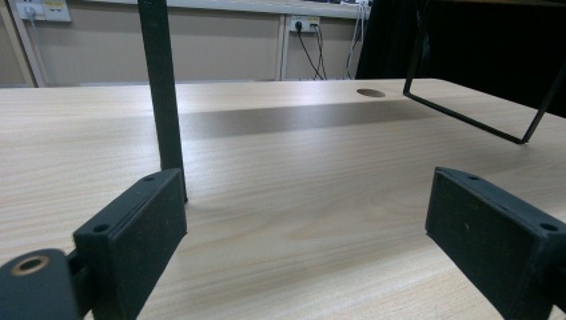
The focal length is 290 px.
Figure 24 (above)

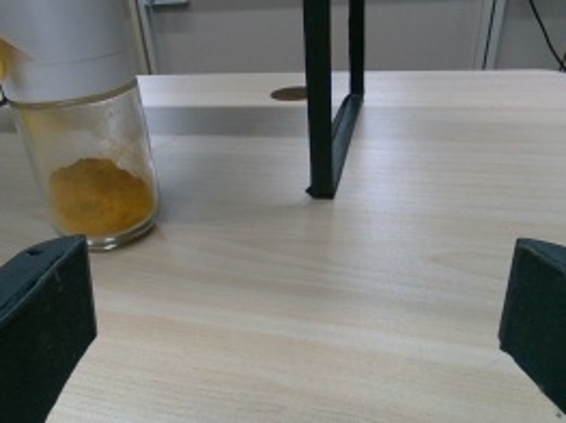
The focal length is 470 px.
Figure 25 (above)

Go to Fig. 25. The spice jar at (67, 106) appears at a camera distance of 250 millimetres.
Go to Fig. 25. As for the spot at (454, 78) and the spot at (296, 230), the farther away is the spot at (454, 78).
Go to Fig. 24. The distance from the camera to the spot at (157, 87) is 129 millimetres.
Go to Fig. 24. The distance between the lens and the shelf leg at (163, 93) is 130 millimetres.
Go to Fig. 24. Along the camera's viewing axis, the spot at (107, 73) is 1299 millimetres out.
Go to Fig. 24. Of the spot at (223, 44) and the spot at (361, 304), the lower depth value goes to the spot at (361, 304).
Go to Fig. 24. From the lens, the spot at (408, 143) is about 273 millimetres away.
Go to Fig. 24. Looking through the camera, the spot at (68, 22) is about 1156 millimetres away.
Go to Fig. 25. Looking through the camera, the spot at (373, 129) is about 444 millimetres away.
